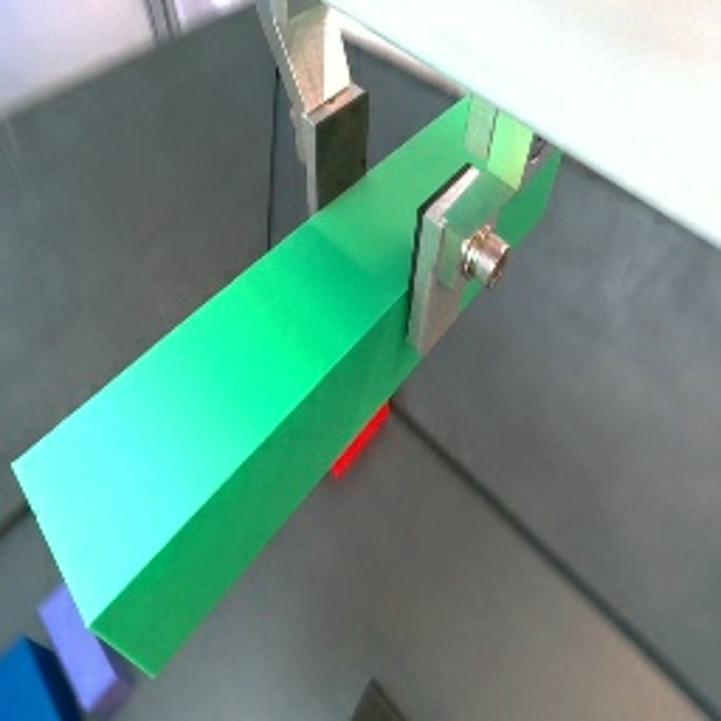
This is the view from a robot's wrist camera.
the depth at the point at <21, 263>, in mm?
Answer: 357
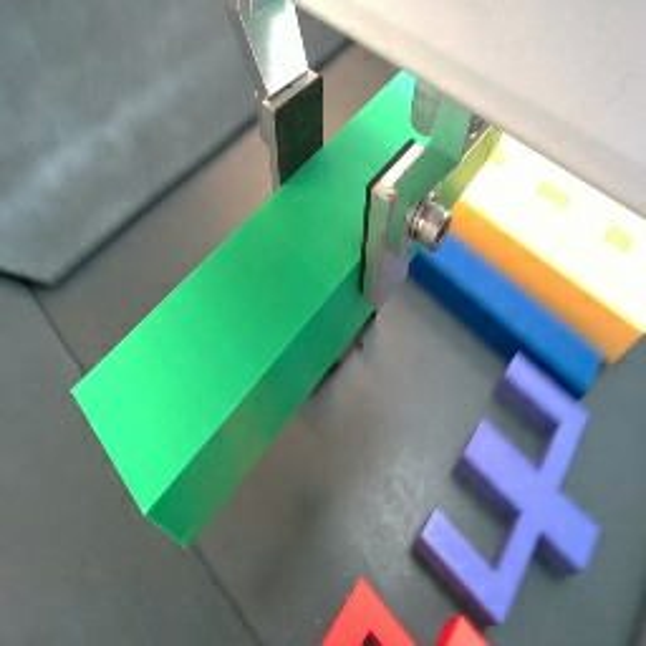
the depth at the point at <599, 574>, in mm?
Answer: 310
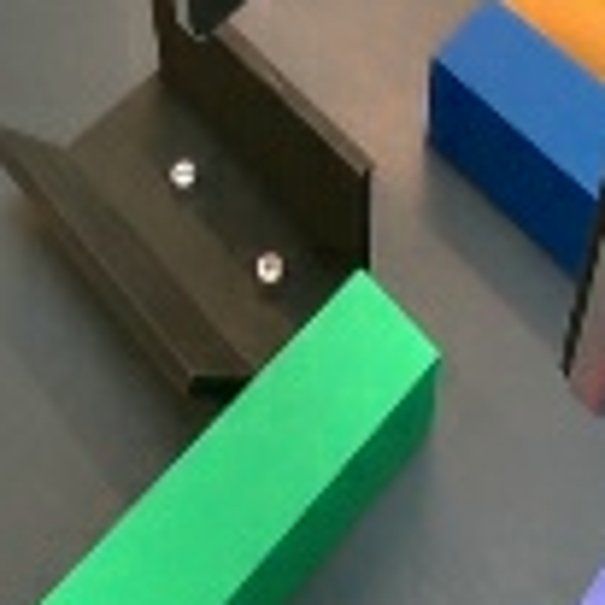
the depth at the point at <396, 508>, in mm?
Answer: 313
